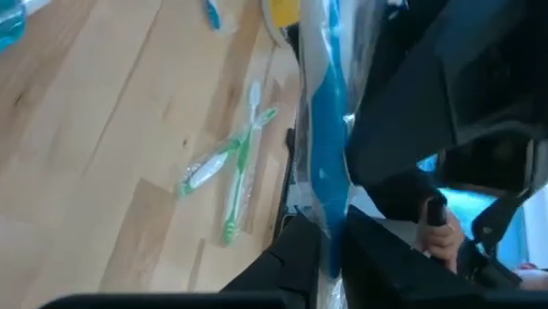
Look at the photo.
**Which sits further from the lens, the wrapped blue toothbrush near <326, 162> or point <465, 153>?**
point <465, 153>

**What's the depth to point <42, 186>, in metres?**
0.218

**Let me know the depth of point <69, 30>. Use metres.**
0.235

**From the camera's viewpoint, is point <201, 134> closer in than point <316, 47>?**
no

